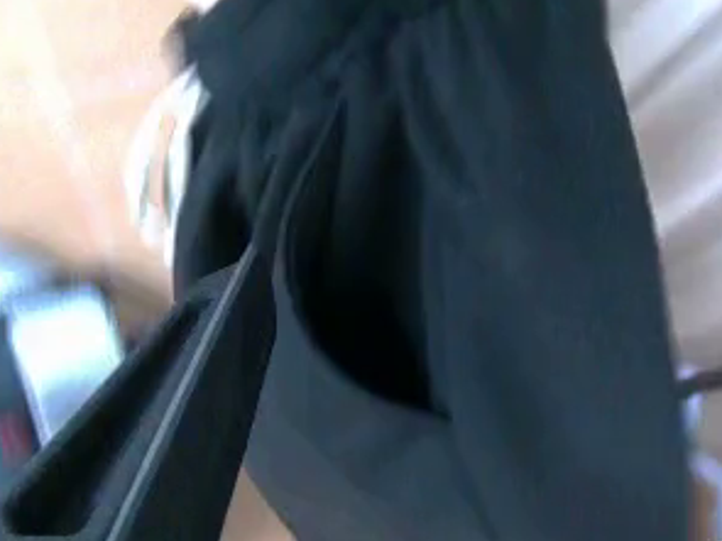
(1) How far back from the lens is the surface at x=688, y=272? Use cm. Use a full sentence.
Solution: From where the picture was taken, the surface at x=688, y=272 is about 127.3 cm away.
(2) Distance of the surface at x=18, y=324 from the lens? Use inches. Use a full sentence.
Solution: From the lens, the surface at x=18, y=324 is about 35.5 in away.
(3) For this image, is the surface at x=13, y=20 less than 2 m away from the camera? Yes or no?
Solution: Yes.
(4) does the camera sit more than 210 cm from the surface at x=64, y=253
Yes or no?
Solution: No.
